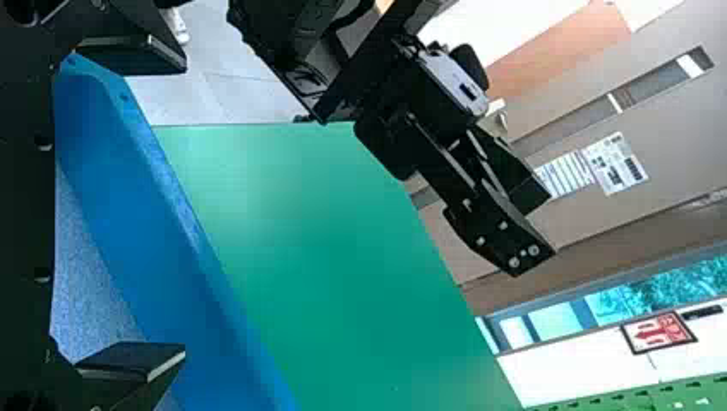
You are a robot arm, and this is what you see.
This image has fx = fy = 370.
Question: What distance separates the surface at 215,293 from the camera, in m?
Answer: Estimated at 0.271 metres.

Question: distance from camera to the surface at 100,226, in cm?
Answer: Close to 28.5 centimetres.

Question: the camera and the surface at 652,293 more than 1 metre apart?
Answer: yes

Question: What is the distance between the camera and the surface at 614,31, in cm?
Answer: 209.1 centimetres or so.

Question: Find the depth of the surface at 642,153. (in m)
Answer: Around 1.952 metres.

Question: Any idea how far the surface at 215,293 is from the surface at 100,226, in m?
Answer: Roughly 0.108 metres.

